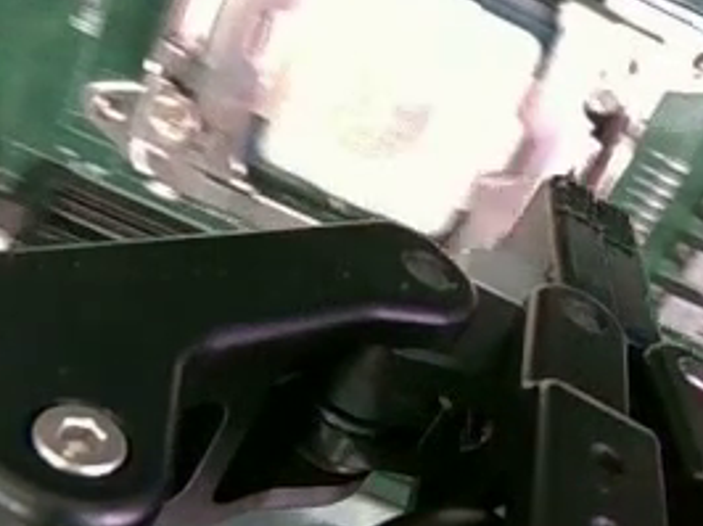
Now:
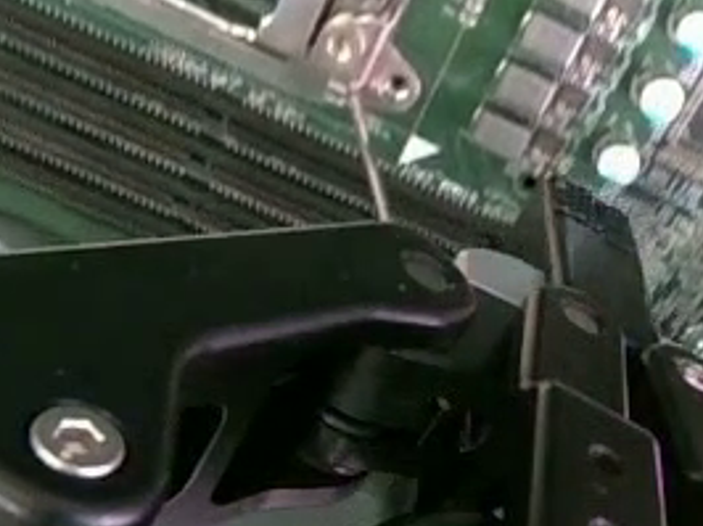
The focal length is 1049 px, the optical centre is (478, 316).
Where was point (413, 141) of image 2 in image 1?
hidden
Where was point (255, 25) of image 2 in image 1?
hidden
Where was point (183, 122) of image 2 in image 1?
hidden
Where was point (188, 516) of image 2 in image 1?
on the gripper
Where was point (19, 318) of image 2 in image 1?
on the gripper
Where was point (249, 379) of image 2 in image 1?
on the gripper
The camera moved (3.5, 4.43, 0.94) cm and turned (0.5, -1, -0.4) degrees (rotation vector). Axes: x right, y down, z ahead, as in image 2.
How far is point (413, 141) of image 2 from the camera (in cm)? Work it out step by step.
Match in image 1: hidden, so can't triangulate
Depth by eye ≈ 20.9 cm
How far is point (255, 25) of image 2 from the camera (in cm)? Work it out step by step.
Match in image 1: hidden, so can't triangulate
Depth by eye ≈ 19.4 cm
